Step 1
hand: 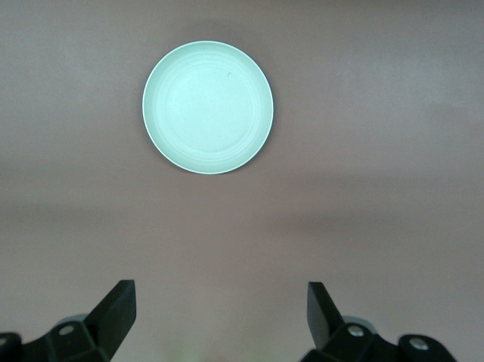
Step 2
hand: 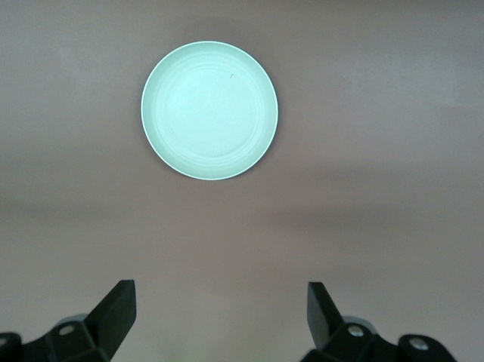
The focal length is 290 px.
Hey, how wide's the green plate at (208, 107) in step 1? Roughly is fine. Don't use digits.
twenty-three centimetres

